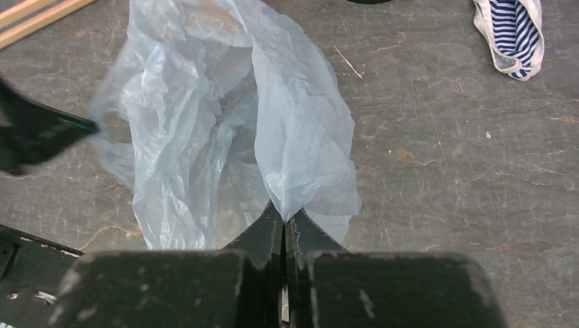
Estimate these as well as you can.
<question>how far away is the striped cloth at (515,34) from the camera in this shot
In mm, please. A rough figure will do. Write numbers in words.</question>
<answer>four hundred thirty-three millimetres</answer>
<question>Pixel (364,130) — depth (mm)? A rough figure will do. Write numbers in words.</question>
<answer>four hundred thirty-six millimetres</answer>
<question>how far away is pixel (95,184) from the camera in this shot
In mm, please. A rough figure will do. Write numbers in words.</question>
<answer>four hundred forty-nine millimetres</answer>
